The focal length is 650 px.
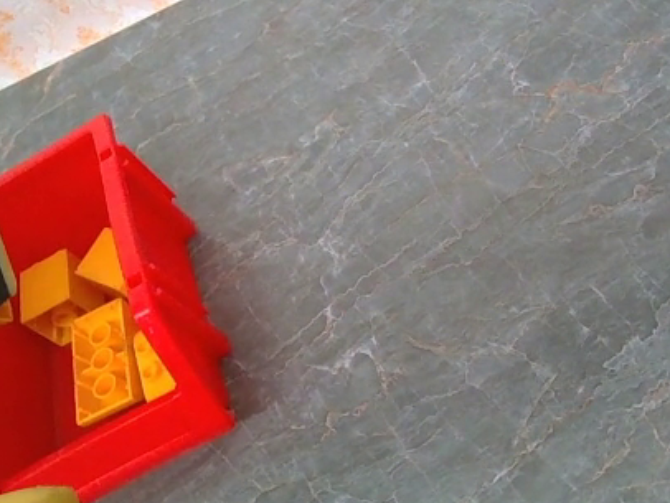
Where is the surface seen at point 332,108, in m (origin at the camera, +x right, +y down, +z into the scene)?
(-0.001, -0.090, 0.415)

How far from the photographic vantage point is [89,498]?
0.301 meters

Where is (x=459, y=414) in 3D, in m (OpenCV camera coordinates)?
(0.055, 0.073, 0.280)

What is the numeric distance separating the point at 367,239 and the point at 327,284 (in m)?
0.032

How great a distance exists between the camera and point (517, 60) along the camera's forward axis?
1.226 feet

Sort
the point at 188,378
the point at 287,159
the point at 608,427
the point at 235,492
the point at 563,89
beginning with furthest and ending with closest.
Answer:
the point at 287,159 → the point at 563,89 → the point at 235,492 → the point at 188,378 → the point at 608,427

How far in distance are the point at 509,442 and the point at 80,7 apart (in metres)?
0.514

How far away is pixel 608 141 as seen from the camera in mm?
320

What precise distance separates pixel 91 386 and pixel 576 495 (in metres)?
0.244

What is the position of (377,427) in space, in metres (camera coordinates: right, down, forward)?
(0.019, 0.081, 0.292)

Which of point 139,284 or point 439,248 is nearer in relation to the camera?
point 139,284

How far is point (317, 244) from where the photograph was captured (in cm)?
36.2

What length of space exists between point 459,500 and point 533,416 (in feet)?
0.155

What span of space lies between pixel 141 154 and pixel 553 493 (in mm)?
353

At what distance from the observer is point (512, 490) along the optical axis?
25.4cm

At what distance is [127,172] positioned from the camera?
343 millimetres

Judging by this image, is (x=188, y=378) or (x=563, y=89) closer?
(x=188, y=378)

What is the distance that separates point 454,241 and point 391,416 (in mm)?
94

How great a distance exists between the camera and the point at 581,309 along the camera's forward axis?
0.921 feet

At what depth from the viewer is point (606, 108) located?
33.1cm

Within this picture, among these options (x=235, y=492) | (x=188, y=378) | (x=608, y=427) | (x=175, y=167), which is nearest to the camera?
(x=608, y=427)

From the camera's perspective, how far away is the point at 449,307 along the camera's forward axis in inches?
12.14

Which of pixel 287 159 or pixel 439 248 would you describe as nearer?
pixel 439 248
